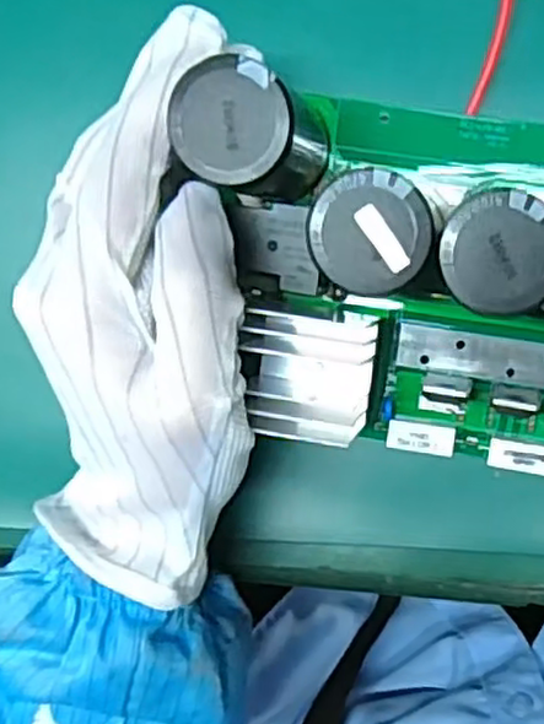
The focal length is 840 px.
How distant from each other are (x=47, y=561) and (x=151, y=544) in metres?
0.042

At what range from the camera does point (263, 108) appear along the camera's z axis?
0.228 m

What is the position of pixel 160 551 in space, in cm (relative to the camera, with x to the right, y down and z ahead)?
(-3.3, 5.8, 26.0)

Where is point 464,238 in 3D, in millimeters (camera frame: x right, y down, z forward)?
(51, -33, 219)

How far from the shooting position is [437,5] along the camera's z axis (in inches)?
11.43

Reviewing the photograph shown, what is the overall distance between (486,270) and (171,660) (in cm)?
15.3

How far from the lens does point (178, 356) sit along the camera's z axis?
0.224 metres

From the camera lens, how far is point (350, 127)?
10.89 inches

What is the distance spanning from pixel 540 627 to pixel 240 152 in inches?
11.38

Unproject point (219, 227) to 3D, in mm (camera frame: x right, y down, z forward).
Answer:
(-14, -37, 242)

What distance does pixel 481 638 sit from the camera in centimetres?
40.7

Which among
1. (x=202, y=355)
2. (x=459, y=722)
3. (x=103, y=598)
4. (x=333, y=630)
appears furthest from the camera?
(x=333, y=630)

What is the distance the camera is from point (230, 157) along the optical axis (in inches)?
9.16

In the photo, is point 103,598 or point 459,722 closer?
point 103,598

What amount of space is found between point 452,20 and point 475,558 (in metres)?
0.191

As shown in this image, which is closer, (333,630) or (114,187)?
(114,187)

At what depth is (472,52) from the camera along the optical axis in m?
0.283

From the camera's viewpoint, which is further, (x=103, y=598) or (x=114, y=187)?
(x=103, y=598)

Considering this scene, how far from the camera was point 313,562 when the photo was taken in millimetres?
309

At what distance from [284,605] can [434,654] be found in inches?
3.27

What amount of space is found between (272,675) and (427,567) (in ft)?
0.561

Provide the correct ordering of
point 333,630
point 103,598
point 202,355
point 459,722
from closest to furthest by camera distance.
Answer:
point 202,355, point 103,598, point 459,722, point 333,630

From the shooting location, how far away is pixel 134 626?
262 millimetres
